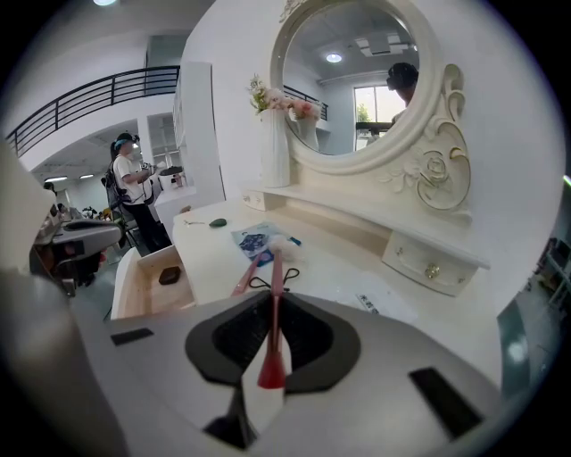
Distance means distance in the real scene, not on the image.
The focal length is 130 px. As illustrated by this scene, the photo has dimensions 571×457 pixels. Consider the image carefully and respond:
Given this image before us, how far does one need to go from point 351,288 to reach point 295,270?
9.4 cm

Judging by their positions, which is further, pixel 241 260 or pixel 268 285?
pixel 241 260

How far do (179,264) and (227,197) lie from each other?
84.6 cm

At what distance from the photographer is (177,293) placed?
32.8cm

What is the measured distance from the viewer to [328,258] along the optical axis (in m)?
0.247

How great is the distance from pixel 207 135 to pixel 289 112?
35.94 inches

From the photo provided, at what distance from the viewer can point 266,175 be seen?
41.7 centimetres

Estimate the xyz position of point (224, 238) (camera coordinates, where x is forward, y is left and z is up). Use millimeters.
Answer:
(335, 142, -27)

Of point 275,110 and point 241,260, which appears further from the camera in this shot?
point 275,110

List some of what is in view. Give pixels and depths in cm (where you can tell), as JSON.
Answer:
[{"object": "oval mirror", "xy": [357, 80]}, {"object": "thin red stick", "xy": [273, 344], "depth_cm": 8.6}]

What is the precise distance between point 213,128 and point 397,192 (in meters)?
1.272

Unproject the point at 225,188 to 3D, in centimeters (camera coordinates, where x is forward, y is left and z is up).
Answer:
(112.4, 47.8, 35.1)

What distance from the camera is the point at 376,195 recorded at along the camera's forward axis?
280 mm

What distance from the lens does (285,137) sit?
0.364 metres

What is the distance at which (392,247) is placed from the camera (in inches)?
7.90

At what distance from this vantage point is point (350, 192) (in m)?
0.330

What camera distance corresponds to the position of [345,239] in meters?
0.298

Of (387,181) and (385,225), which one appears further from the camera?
(387,181)
